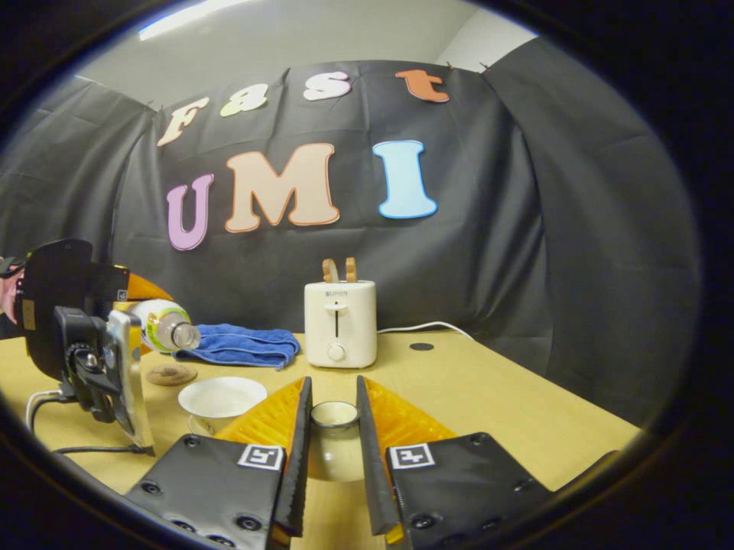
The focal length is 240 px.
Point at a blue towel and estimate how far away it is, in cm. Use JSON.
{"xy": [232, 344], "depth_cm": 46.8}
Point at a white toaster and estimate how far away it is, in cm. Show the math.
Pixel: (341, 302)
Opposite edges: (305, 324), (375, 324)
Size in pixels = 375 - 305 = 70 px
Real size ≈ 12.9 cm
Depth = focal length × real size / size in pixels = 240 × 12.9 / 70 = 44.2 cm
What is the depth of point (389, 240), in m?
0.72
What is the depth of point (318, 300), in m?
0.43
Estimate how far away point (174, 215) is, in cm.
82.2
